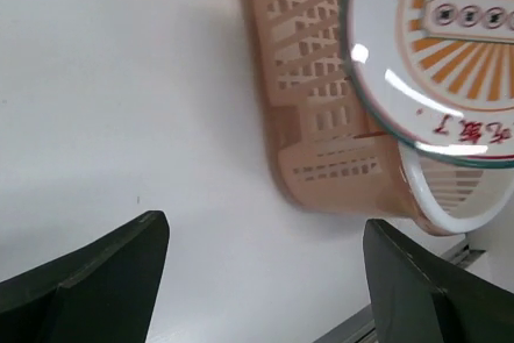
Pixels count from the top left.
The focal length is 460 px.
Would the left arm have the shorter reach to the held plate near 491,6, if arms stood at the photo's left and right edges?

No

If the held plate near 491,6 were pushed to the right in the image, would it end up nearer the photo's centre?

No

